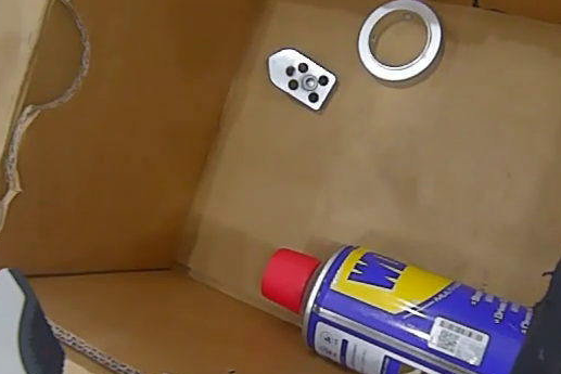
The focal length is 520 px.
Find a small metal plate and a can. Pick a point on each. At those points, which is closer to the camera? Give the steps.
Small metal plate: pixel (300, 78), depth ≈ 32.1 cm
Can: pixel (397, 324), depth ≈ 24.5 cm
Compare the depths: 24.5 < 32.1
Closer to the camera: can
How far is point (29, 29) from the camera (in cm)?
22.3
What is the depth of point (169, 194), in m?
0.342
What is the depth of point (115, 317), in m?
0.250
